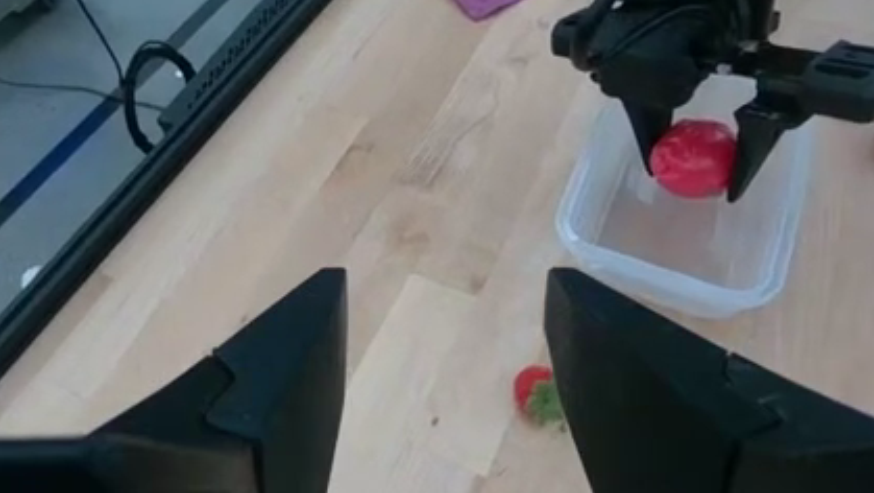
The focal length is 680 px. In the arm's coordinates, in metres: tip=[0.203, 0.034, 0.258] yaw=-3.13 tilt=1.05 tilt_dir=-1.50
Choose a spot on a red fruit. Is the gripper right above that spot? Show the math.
Red fruit: pixel (695, 155)
Going straight down, the gripper lands: below the picture
Offset right in the picture ≈ 0.139 m
Offset up in the picture ≈ 0.203 m
Picture right, in the arm's axes = (cos(yaw), sin(yaw)) = (cos(-3.13), sin(-3.13)) = (-1.000, -0.012)
Picture up, in the arm's axes = (-sin(yaw), cos(yaw)) = (0.012, -1.000)
Move = offset right × picture right + offset up × picture up = 0.139 × (-1.000, -0.012) + 0.203 × (0.012, -1.000) = (-0.137, -0.205) m
New position = tip + move = (0.203, 0.034) + (-0.137, -0.205) = (0.066, -0.171) m
Length of the move = √((-0.137)² + (-0.205)²) = 0.247 m
Lined up (within 0.02 m)? 0.247 ≥ 0.02, so no
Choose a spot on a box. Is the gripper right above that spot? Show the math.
Box: pixel (701, 253)
Going straight down, the gripper lands: below the picture
Offset right in the picture ≈ 0.151 m
Offset up in the picture ≈ 0.179 m
Picture right, in the arm's axes = (cos(yaw), sin(yaw)) = (cos(-3.13), sin(-3.13)) = (-1.000, -0.012)
Picture up, in the arm's axes = (-sin(yaw), cos(yaw)) = (0.012, -1.000)
Move = offset right × picture right + offset up × picture up = 0.151 × (-1.000, -0.012) + 0.179 × (0.012, -1.000) = (-0.149, -0.181) m
New position = tip + move = (0.203, 0.034) + (-0.149, -0.181) = (0.054, -0.147) m
Length of the move = √((-0.149)² + (-0.181)²) = 0.234 m
Lined up (within 0.02 m)? 0.234 ≥ 0.02, so no
